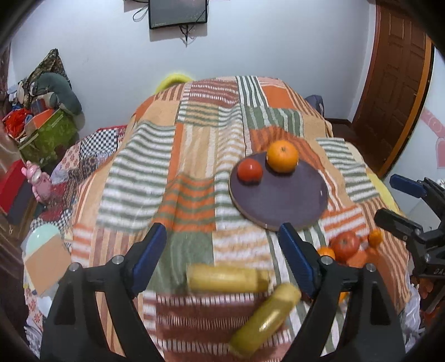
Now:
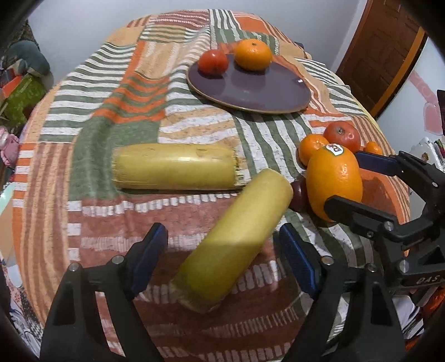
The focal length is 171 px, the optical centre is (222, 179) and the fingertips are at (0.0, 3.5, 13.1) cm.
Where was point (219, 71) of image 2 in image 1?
[255, 181]
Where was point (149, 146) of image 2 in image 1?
[211, 268]
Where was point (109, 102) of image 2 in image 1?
[166, 211]
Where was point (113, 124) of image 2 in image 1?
[173, 233]
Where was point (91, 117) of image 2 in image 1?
[152, 223]
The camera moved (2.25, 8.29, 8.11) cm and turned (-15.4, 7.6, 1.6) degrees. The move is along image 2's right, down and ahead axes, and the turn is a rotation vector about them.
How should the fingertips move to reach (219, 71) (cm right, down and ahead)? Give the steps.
Match in image 1: (255, 181)
Lens distortion: too large to triangulate
Estimated depth ≈ 22.3 cm
Right of the camera ≈ -0.6 cm
Down from the camera ≈ -16.5 cm
Offset = (right, down, depth) - fingertips = (-0.6, -16.5, 22.3) - (0.0, 3.5, 13.1) = (-0.6, -20.0, 9.2) cm
Between the fingers? no
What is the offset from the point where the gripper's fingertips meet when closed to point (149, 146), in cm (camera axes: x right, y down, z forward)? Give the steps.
Match in image 1: (211, 268)
Lens distortion: too large to triangulate
Estimated depth ≈ 12.4 cm
Right of the camera ≈ -5.8 cm
Down from the camera ≈ -2.6 cm
Offset = (right, down, depth) - fingertips = (-5.8, -2.6, 12.4) - (0.0, 3.5, 13.1) = (-5.8, -6.1, -0.7) cm
Between the fingers? no
